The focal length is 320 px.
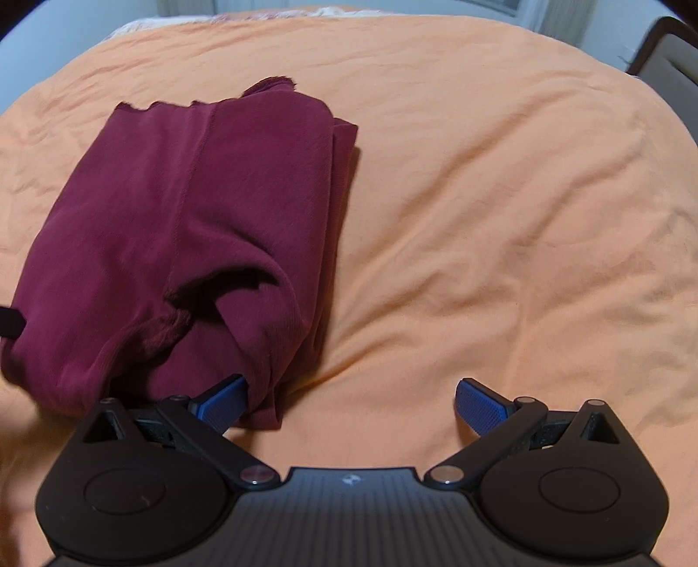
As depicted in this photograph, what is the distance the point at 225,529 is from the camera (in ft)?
0.14

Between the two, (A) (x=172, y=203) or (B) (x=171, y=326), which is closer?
(B) (x=171, y=326)

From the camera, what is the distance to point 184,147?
206 millimetres

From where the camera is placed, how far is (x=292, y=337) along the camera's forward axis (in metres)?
0.13

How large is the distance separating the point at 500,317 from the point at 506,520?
14.8 cm

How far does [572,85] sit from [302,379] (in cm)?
44.6

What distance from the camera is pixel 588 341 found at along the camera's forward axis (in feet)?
0.54

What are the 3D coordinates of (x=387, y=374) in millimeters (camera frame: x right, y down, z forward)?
(17, 32, 157)

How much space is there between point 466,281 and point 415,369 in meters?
0.06

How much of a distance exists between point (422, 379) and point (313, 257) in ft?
0.27

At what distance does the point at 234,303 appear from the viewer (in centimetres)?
14.1

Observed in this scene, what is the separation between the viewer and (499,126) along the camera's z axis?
0.24 metres

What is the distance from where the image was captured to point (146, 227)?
0.18 meters

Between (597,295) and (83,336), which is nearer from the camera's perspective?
(83,336)

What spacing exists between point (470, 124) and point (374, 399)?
245 mm

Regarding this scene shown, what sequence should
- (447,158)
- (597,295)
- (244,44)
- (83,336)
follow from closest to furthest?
(83,336) < (597,295) < (447,158) < (244,44)

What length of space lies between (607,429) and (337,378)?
120 mm

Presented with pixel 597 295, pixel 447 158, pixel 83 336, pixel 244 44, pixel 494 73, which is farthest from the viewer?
pixel 244 44

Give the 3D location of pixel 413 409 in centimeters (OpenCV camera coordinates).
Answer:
(3.0, 4.8, 15.0)

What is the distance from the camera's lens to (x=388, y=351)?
16.3 centimetres

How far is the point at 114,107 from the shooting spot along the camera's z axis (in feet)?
0.90

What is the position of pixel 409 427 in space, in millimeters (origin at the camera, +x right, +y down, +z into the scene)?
(27, 56, 145)
